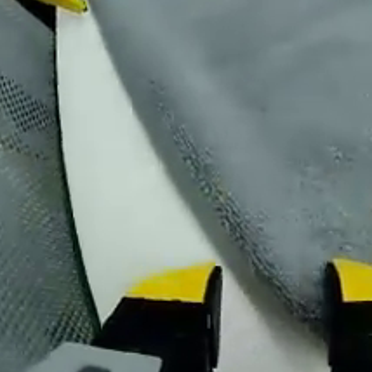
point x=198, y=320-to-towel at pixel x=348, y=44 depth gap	83 millimetres
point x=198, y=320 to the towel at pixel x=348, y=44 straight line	159 millimetres
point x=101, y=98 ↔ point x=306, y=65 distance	109 millimetres
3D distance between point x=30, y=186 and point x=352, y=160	149 millimetres
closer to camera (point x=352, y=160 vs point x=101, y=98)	Point x=352, y=160
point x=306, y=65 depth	169 millimetres
